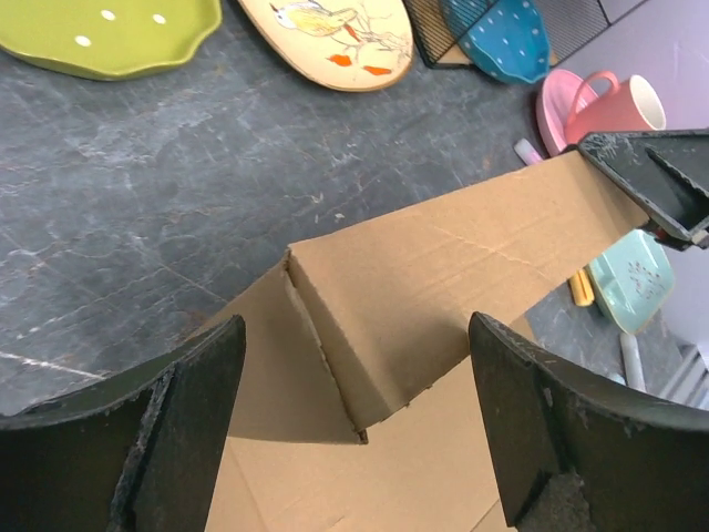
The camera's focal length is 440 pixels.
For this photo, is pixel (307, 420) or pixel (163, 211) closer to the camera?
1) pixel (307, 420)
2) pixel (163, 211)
1
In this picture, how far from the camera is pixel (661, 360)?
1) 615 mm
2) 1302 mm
1
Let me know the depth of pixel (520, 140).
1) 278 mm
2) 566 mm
2
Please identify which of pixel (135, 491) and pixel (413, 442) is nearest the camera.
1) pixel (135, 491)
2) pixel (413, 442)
1
